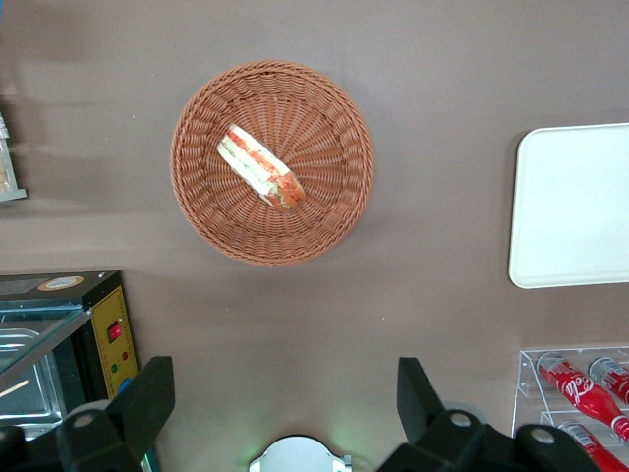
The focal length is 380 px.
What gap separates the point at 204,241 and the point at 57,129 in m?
0.28

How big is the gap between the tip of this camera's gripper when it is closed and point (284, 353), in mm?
551

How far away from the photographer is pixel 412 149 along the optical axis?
600 millimetres

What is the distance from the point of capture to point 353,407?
2.372ft

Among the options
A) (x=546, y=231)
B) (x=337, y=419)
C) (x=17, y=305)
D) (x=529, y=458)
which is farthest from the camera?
(x=337, y=419)

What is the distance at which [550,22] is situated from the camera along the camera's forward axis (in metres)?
0.56

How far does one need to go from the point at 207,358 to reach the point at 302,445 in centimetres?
24.0

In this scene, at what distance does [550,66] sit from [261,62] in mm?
431

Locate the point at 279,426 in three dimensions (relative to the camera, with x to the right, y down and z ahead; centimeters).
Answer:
(-7.2, 35.7, 73.3)

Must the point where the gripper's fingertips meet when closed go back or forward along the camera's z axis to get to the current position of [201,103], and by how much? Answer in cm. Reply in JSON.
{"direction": "forward", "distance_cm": 36.7}

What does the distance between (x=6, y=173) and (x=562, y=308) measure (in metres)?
0.94

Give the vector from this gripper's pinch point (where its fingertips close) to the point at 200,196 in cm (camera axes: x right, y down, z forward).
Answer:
(-16.7, -12.2, 42.4)

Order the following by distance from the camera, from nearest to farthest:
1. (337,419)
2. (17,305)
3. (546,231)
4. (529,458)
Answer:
(529,458) < (17,305) < (546,231) < (337,419)

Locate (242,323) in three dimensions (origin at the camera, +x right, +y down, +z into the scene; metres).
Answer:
(-0.133, 0.145, 0.675)

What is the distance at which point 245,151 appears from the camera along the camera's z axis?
0.53 metres

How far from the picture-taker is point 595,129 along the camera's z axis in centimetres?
59.2

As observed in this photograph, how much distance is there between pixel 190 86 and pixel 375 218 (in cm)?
35.4

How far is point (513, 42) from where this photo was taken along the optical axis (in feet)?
1.84

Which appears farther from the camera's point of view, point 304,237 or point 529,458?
point 304,237

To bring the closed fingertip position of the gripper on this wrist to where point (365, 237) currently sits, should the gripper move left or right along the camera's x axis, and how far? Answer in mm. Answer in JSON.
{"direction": "right", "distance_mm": 92}

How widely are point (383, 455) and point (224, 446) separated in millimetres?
315

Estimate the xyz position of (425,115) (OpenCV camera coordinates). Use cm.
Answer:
(16.7, -19.4, 58.7)

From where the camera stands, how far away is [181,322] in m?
0.67

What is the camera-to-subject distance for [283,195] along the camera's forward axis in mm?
492

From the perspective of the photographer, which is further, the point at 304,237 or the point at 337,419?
the point at 337,419

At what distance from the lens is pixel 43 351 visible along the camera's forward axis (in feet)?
1.49

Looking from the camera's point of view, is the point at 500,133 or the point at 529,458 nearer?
the point at 529,458
